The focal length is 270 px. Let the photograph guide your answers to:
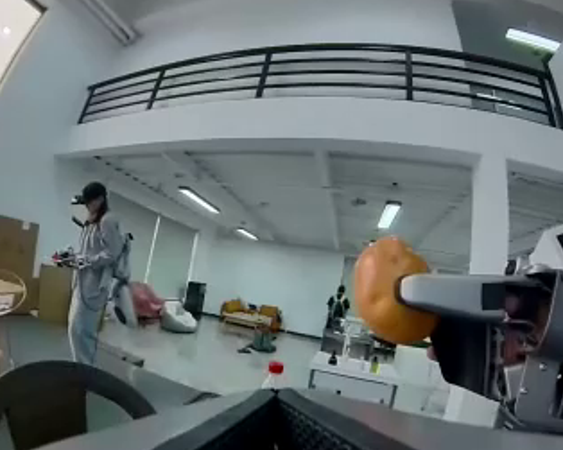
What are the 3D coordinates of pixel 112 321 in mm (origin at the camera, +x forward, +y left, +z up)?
(4307, 3165, -1746)

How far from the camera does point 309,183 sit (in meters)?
3.667

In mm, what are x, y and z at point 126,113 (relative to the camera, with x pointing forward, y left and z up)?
(3278, 2064, 1551)

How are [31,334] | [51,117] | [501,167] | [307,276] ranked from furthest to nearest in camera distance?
[307,276] > [51,117] > [31,334] > [501,167]

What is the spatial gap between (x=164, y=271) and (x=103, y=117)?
3.612 m

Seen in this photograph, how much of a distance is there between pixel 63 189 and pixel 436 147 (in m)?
4.761

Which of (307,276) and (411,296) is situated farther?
(307,276)

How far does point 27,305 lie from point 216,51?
4.306 m

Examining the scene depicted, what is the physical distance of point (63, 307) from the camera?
126.57 inches

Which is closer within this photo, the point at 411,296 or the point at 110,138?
the point at 411,296

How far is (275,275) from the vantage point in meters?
6.084

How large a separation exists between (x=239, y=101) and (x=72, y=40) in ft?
10.663

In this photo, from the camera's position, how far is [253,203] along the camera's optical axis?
5.032 metres

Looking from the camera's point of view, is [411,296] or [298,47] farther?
[298,47]

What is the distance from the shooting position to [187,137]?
2619 mm

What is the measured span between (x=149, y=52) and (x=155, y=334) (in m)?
4.634

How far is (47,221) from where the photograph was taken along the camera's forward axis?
3.233 meters

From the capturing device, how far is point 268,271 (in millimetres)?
6147

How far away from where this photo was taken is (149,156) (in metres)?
3.614

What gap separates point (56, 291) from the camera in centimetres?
320.1

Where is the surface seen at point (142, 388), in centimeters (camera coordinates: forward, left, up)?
(189.7, 119.5, -137.8)

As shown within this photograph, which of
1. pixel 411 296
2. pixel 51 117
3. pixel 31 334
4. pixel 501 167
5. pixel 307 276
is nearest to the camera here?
pixel 411 296

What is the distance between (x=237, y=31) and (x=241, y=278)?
495.4 centimetres
